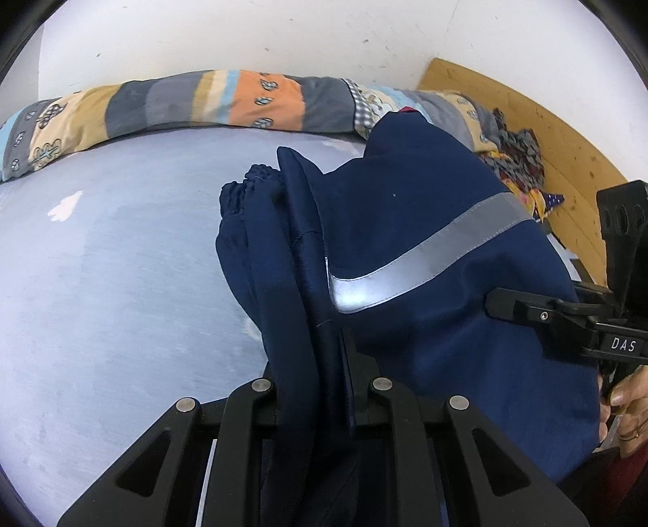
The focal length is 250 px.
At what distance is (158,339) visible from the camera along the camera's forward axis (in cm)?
17.7

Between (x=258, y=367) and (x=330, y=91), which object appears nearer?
(x=258, y=367)

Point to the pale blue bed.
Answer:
[101, 284]

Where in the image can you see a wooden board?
(567, 134)

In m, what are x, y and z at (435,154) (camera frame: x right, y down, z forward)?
(0.107, -0.110, 0.200)

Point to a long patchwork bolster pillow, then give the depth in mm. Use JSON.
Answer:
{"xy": [203, 106], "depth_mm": 415}

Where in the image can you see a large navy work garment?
(405, 227)

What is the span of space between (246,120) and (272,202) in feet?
1.625

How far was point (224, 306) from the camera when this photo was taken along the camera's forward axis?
21.7 centimetres

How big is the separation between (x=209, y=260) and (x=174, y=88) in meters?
0.468

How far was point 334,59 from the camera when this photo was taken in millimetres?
841

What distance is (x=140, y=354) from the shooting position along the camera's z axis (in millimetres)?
163

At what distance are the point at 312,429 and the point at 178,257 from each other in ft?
0.770

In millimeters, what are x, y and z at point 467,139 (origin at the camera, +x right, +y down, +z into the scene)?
(451, -409, 599)

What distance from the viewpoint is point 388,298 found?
14.6 centimetres

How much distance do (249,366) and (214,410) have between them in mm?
130

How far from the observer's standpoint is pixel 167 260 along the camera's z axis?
230mm

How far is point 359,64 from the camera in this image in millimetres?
888

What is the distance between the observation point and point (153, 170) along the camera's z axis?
1.094 ft

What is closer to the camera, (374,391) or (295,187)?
(374,391)

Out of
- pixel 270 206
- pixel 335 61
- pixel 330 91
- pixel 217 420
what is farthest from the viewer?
pixel 335 61
